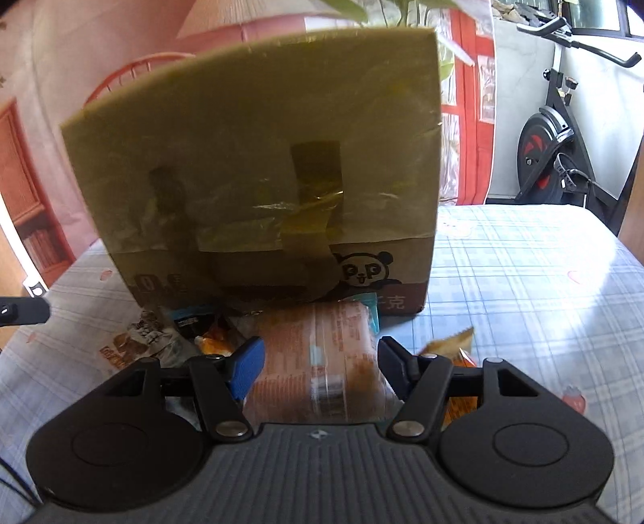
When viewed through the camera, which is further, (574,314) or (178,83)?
(574,314)

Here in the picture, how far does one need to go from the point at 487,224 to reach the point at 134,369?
15.60 inches

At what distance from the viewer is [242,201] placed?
0.642 ft

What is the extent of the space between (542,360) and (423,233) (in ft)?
0.47

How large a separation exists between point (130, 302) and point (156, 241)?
14.5 cm

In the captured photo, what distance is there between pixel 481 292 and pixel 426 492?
0.26 metres

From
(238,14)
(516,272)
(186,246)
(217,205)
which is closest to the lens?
(217,205)

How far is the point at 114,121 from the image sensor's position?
163mm

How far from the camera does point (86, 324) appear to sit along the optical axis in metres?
0.29

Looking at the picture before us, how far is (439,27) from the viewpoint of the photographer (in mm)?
401

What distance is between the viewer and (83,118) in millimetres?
161

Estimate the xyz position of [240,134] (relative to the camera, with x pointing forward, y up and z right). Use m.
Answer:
(0.168, 0.081, -0.048)

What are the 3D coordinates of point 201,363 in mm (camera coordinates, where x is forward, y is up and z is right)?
(87, -30, -37)

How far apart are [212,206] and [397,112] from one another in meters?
0.14

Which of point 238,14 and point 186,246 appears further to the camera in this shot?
point 238,14

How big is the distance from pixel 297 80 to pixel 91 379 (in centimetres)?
31.7

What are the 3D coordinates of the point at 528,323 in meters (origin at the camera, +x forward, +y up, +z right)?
(0.213, -0.049, 0.184)

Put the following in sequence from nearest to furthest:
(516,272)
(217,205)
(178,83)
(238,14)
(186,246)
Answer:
1. (178,83)
2. (217,205)
3. (186,246)
4. (516,272)
5. (238,14)

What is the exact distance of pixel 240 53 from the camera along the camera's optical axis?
0.14 meters

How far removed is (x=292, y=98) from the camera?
0.500 feet

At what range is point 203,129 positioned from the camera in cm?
16.7

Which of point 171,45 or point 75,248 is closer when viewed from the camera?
point 171,45

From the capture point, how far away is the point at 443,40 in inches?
16.42
